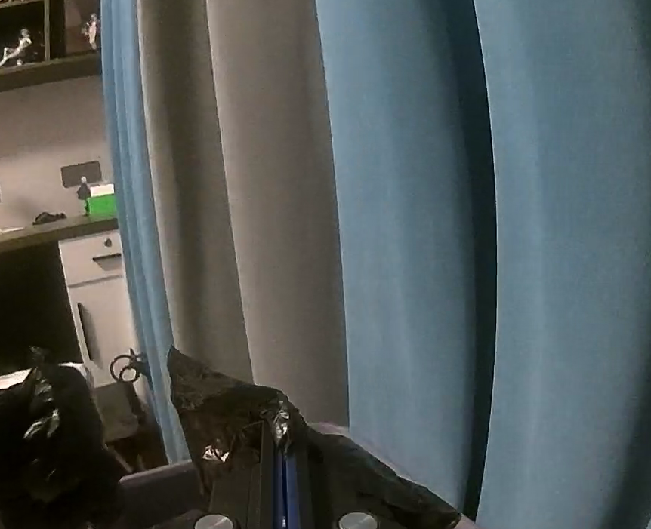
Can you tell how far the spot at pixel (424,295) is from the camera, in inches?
10.9in or so.
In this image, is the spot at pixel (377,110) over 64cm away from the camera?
No.
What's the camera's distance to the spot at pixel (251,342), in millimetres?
Roughly 441mm from the viewpoint.
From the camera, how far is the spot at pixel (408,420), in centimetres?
It's roughly 31.2cm from the lens.
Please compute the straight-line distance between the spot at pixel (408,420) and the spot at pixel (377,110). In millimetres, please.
About 207mm apart.
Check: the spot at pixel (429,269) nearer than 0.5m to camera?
Yes.
